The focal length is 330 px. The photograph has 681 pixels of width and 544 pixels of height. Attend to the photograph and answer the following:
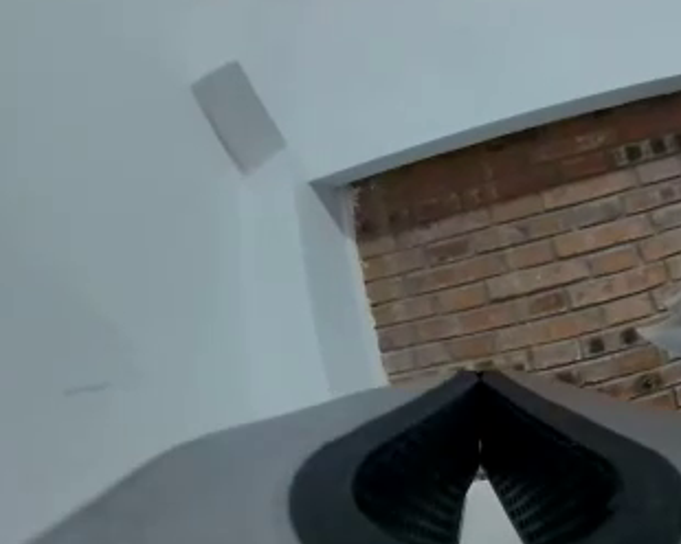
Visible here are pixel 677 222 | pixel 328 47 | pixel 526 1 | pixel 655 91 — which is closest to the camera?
pixel 655 91

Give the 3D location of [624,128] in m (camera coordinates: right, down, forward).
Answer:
(0.641, -0.330, 0.521)

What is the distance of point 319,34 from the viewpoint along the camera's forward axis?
79.2cm

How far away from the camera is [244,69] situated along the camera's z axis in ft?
2.162

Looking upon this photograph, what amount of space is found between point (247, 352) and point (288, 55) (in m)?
0.721

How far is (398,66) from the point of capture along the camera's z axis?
0.671 m

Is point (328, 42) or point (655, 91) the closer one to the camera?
point (655, 91)

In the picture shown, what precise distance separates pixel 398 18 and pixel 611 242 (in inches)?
29.95

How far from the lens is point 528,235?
0.659 metres

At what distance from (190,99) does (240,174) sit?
0.678 ft

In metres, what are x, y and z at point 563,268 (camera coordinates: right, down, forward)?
(0.481, 0.008, 0.616)

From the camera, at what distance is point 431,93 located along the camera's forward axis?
0.631m

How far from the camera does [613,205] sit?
0.548m

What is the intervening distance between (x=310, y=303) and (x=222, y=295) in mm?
181

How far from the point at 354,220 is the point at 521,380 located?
82.8 cm

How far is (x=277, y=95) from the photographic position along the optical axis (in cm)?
74.5

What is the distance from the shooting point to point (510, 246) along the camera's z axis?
681mm

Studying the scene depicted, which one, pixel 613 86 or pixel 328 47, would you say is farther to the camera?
pixel 328 47

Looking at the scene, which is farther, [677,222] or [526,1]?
[526,1]

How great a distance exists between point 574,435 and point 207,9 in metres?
1.046

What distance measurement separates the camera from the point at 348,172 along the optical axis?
76.3 cm

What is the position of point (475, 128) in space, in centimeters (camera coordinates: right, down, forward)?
(26.1, -29.5, 59.2)

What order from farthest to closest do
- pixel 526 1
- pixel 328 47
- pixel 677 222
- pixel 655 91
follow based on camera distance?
pixel 328 47
pixel 526 1
pixel 677 222
pixel 655 91
